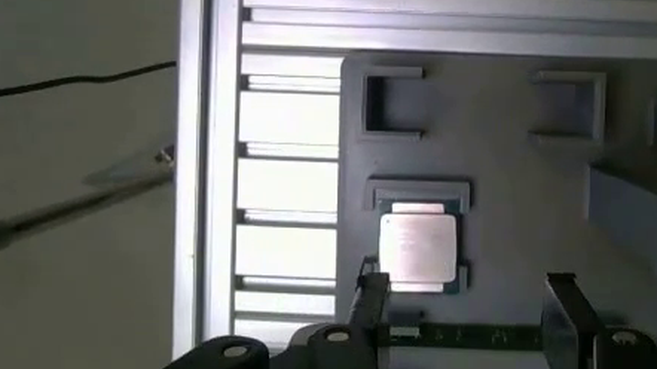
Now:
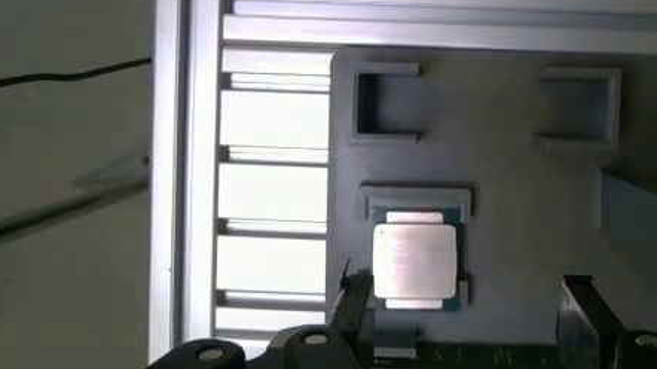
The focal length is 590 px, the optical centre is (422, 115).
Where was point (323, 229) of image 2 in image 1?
[334, 219]
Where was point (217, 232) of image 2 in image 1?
[236, 222]
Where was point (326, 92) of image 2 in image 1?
[337, 93]
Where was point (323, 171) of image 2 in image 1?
[334, 166]
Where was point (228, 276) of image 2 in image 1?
[246, 262]
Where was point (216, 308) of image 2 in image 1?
[235, 292]
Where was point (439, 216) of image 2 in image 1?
[440, 207]
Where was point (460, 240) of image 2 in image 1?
[459, 229]
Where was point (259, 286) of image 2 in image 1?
[275, 271]
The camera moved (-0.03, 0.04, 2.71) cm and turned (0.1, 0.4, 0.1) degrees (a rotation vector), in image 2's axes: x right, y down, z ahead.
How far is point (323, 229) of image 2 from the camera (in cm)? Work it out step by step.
Same point in image 1: (334, 219)
Lens distortion: small
Corrected for the turn = (334, 219) rotated by (-0.1, -0.4, -0.1) degrees = (330, 220)
Parallax in y = 220 - 229 = -9 px, too small to triangulate
Depth by eye ~ 31.8 cm
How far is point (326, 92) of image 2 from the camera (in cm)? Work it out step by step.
Same point in image 1: (337, 93)
Lens distortion: small
Corrected for the turn = (337, 93) rotated by (-0.1, -0.4, -0.1) degrees = (333, 94)
Parallax in x = 333 - 326 = 7 px, too small to triangulate
Depth by eye ~ 31.5 cm
